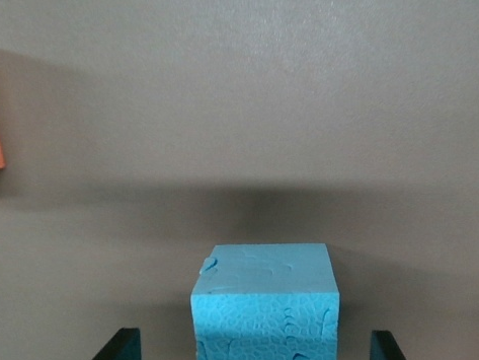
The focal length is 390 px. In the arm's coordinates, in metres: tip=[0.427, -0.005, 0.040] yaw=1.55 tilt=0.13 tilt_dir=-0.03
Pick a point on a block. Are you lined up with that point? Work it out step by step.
Block: at (263, 298)
Going straight down, the gripper lands at: (257, 339)
Offset right in the picture ≈ 0.004 m
Offset up in the picture ≈ 0.024 m
Picture right, in the arm's axes = (cos(yaw), sin(yaw)) = (cos(1.55), sin(1.55)) = (0.021, 1.000)
Picture up, in the arm's axes = (-sin(yaw), cos(yaw)) = (-1.000, 0.021)
Move = offset right × picture right + offset up × picture up = 0.004 × (0.021, 1.000) + 0.024 × (-1.000, 0.021) = (-0.024, 0.005) m
New position = tip + move = (0.427, -0.005) + (-0.024, 0.005) = (0.403, 0.000) m
Distance to move = √((-0.024)² + 0.005²) = 0.025 m
Lined up (within 0.02 m)? 0.025 ≥ 0.02, so no
